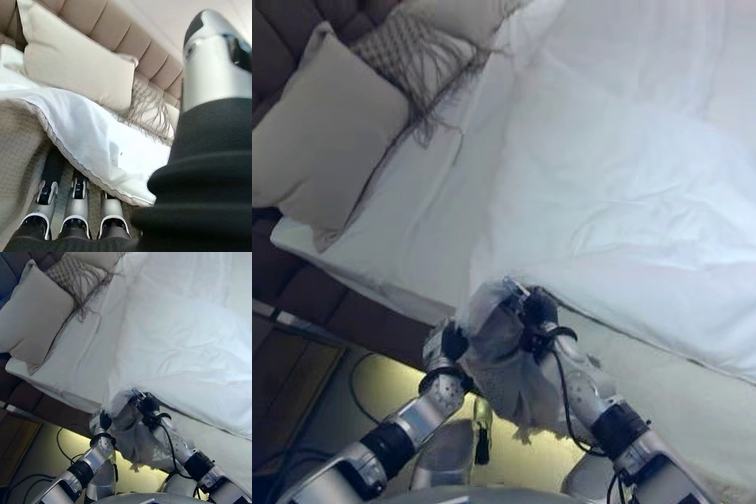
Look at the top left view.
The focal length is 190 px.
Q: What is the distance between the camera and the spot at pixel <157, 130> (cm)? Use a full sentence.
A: Seen from the camera, the spot at pixel <157, 130> lies at a depth of 111cm.
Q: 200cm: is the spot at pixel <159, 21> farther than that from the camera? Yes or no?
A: no
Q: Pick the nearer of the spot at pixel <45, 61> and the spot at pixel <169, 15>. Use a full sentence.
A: Of the spot at pixel <169, 15> and the spot at pixel <45, 61>, the one nearer the lens is the spot at pixel <45, 61>.
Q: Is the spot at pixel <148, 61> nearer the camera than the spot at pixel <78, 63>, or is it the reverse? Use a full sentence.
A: Out of the spot at pixel <148, 61> and the spot at pixel <78, 63>, closest to the camera is the spot at pixel <78, 63>.
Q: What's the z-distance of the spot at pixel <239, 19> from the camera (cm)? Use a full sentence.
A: Seen from the camera, the spot at pixel <239, 19> lies at a depth of 160cm.
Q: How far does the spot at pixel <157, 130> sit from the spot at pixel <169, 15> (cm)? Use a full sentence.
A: The estimated distance from the spot at pixel <157, 130> to the spot at pixel <169, 15> is 76cm.
